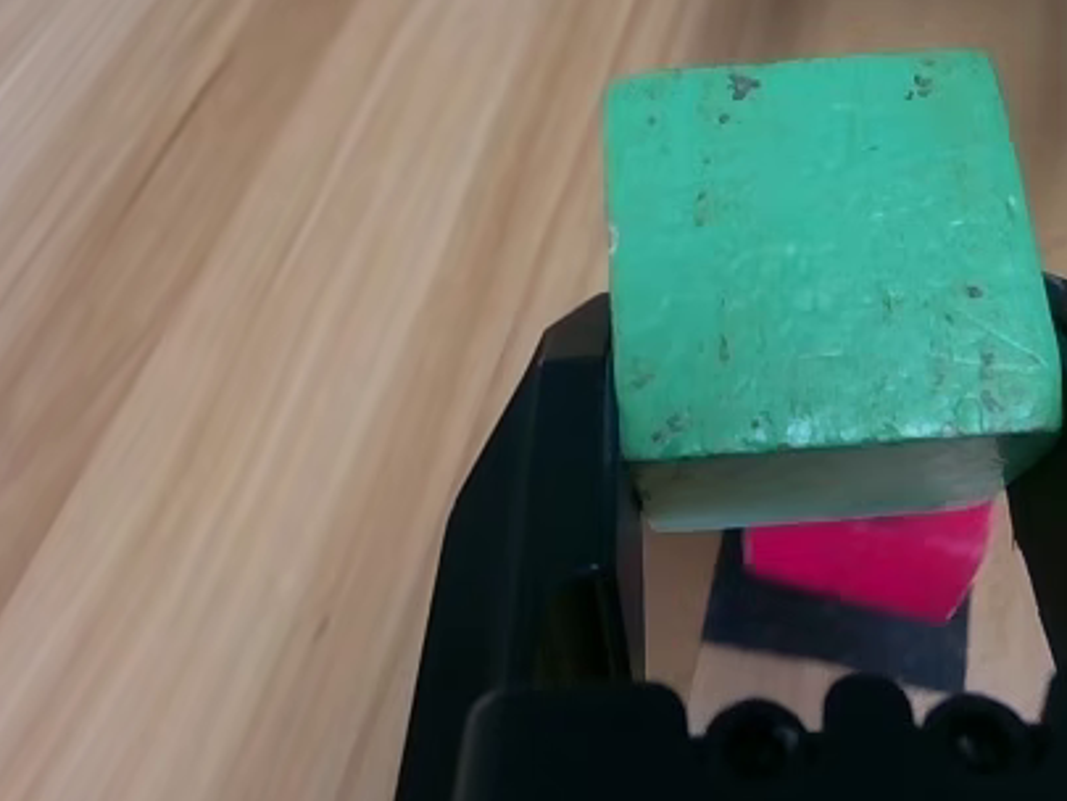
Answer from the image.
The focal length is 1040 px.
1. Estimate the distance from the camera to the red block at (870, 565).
About 18.1 cm from the camera.
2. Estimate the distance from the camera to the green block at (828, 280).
About 9.5 cm from the camera.
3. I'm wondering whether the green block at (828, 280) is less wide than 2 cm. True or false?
false
